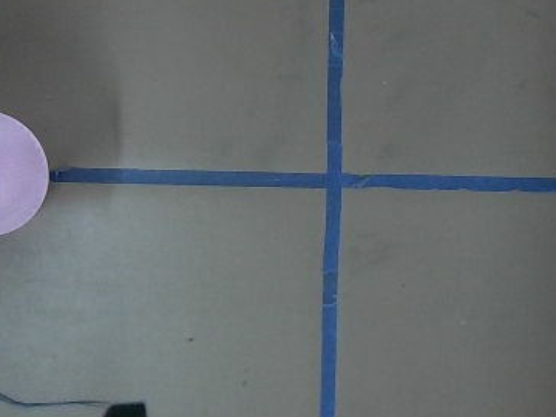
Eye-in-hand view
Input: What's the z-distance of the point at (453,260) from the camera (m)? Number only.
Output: 0.485
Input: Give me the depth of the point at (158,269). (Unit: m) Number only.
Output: 0.489
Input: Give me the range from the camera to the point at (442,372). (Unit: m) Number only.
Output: 0.496
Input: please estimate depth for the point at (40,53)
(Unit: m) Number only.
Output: 0.470
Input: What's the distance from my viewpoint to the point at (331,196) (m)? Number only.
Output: 0.480
